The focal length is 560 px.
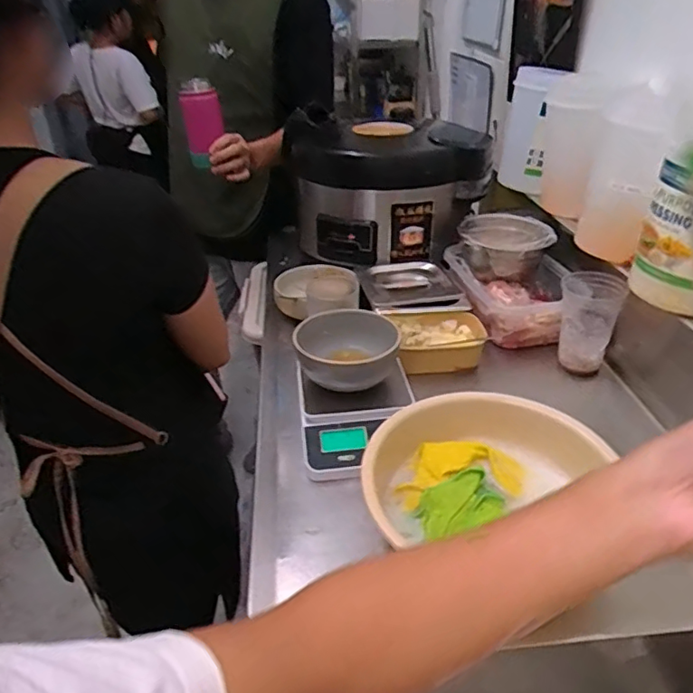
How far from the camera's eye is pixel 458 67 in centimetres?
202.1

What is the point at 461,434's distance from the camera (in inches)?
28.34

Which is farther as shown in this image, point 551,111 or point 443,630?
point 551,111

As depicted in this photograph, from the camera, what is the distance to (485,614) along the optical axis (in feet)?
0.961

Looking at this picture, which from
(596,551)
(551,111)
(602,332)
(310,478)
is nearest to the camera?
(596,551)

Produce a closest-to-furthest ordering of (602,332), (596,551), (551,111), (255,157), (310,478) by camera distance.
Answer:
(596,551)
(310,478)
(602,332)
(551,111)
(255,157)

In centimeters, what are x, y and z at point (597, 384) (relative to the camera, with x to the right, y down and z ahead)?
(40.9, 6.3, 91.8)

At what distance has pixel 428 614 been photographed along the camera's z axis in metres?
0.295

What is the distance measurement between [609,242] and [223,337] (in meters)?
0.634

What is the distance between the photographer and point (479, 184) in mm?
1136

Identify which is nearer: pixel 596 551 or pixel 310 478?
pixel 596 551

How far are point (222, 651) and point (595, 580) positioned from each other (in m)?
0.194

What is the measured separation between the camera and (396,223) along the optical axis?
108.3 cm

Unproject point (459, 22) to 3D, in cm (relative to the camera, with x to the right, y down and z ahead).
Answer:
(44.5, -128.2, 222.4)

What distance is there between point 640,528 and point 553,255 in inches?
34.10

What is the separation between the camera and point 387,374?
77.9 cm

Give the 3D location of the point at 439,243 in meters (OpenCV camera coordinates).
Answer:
(0.192, -0.212, 1.163)

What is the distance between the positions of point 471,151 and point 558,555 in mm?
992

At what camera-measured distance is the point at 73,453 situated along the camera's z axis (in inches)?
29.50

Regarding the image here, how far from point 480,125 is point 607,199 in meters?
1.227

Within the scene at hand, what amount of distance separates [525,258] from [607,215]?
0.161 metres

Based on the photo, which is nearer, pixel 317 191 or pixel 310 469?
pixel 310 469

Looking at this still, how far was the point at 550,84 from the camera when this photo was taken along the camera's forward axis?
108.2 centimetres
